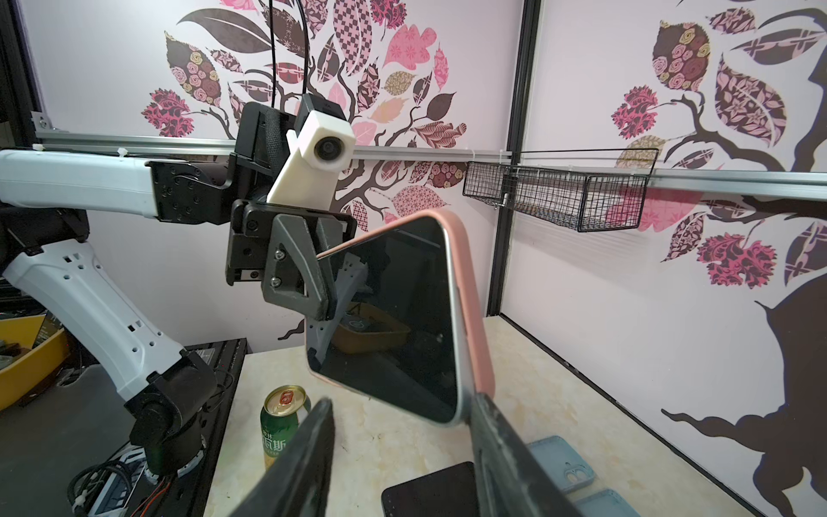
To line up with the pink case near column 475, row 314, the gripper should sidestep right.
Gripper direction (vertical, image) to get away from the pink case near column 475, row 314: down.
